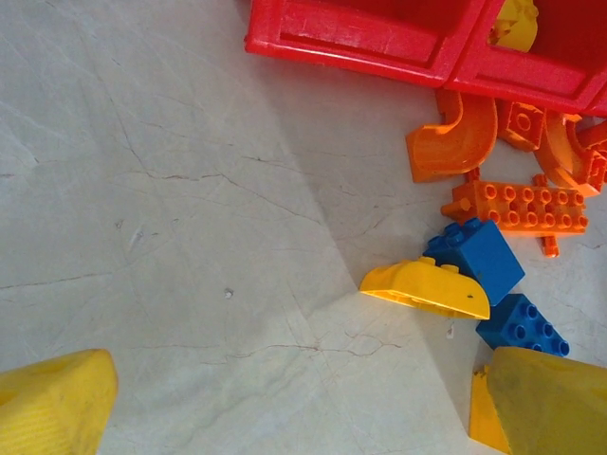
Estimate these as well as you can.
- With respect to the gripper's fingertips, which is farther: the blue brick at pixel (x=474, y=256) or the studded orange plate at pixel (x=516, y=204)?
A. the studded orange plate
B. the blue brick
- A.
- Does the orange arch sit right of your fingertips?
A. Yes
B. No
- A.
- Looking across the image horizontally, which side of the yellow brick at pixel (x=427, y=284) are the gripper fingers on?
A. left
B. right
- A.
- robot gripper, avoid the orange arch: which vertical image direction?
A. up
B. down
- B.
- Which direction in the image, down or up, should the orange arch be moved toward the yellow brick at pixel (x=427, y=284)?
A. down
B. up
- A.
